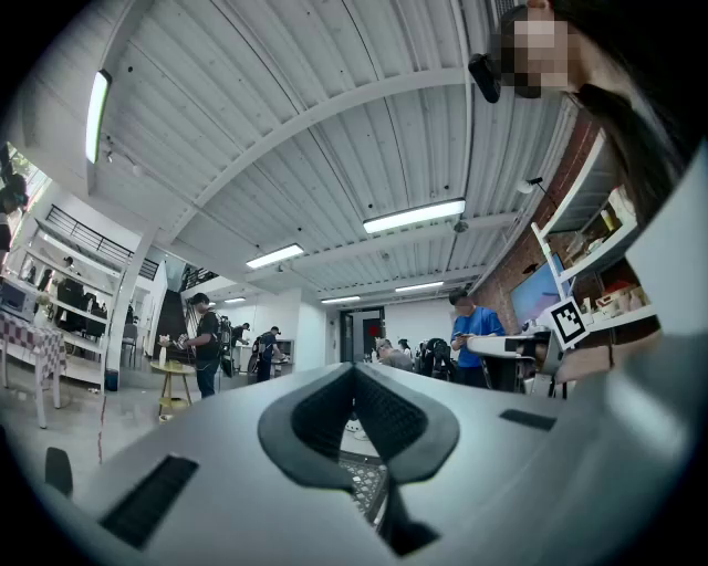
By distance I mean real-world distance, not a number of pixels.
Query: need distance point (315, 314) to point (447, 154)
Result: 476.4 cm
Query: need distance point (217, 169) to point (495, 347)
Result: 251.0 cm
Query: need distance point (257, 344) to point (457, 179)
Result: 471.9 cm
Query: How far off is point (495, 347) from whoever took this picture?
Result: 18.3 cm
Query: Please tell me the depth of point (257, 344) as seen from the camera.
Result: 339.6 cm
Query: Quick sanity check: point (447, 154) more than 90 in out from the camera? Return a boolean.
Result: False
